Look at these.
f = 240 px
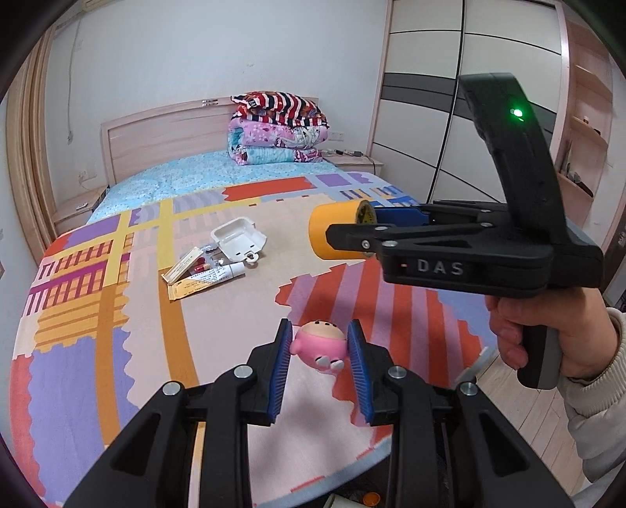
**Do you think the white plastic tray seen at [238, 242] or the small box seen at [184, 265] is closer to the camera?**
The small box.

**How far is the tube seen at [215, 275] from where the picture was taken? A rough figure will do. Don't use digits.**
Twenty-five centimetres.

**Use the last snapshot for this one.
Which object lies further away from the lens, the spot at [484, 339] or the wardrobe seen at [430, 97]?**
The wardrobe seen at [430, 97].

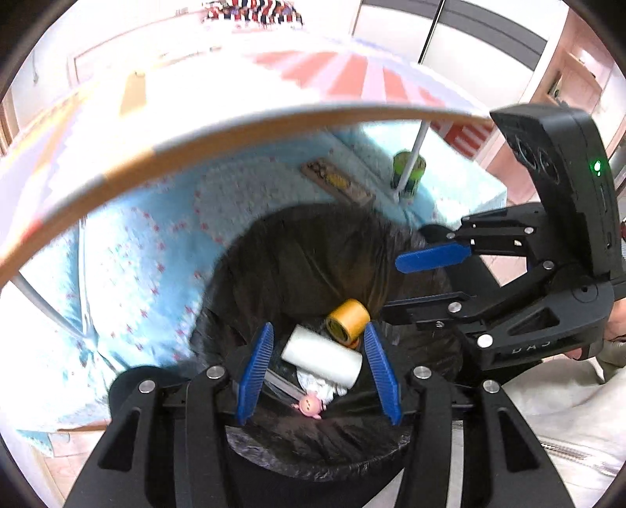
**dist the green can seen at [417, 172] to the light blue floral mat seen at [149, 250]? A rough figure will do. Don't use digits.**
Fifty-three centimetres.

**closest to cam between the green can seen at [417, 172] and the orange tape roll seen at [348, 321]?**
The orange tape roll.

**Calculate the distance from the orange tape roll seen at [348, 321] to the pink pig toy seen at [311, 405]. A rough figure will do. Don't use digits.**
Twelve centimetres.

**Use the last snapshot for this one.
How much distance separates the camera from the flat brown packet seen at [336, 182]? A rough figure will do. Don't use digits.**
Forty-seven centimetres.

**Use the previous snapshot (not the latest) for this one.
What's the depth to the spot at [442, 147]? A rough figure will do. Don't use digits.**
One hundred fifty-five centimetres.

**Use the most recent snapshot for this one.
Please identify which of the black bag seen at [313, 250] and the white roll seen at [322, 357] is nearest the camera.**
The black bag.

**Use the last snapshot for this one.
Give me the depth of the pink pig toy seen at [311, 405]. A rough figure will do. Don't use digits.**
Twenty-seven centimetres.

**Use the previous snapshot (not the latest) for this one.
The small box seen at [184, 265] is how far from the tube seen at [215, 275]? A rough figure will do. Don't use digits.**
Five centimetres.

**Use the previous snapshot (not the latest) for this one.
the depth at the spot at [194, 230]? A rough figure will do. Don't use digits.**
Thirty-two centimetres.

